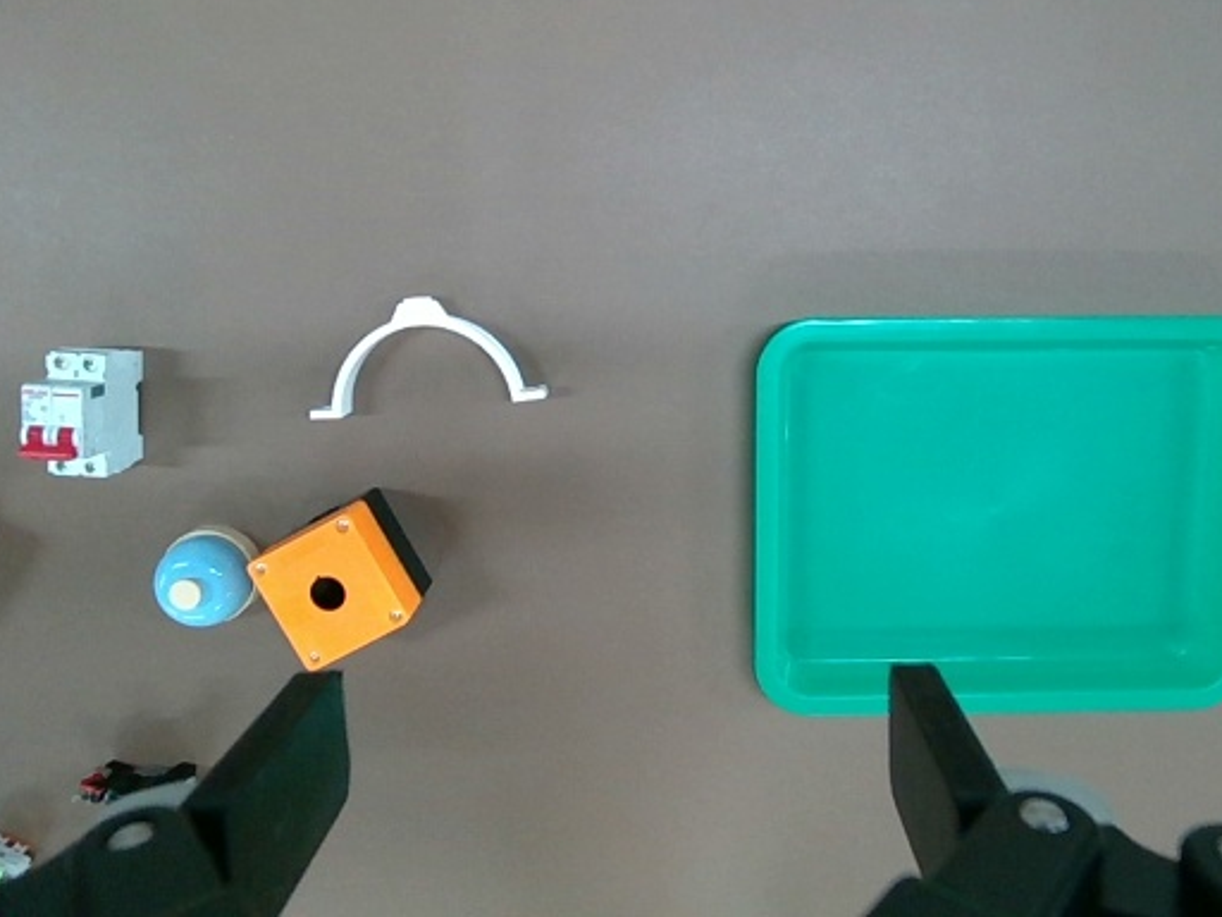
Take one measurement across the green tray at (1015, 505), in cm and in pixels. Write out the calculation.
True size ≈ 26.0 cm
Edges: (1013, 321), (1013, 710)
Apparent size = 710 − 321 = 389 px
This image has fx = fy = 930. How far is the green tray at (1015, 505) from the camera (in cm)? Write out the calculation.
Depth = focal length × true size / apparent size = 930 × 26.0 / 389 = 62.2 cm
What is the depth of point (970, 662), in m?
0.628
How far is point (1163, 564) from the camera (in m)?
0.626
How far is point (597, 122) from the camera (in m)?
0.588
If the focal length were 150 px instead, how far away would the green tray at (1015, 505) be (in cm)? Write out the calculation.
Depth = focal length × true size / apparent size = 150 × 26.0 / 389 = 10.0 cm
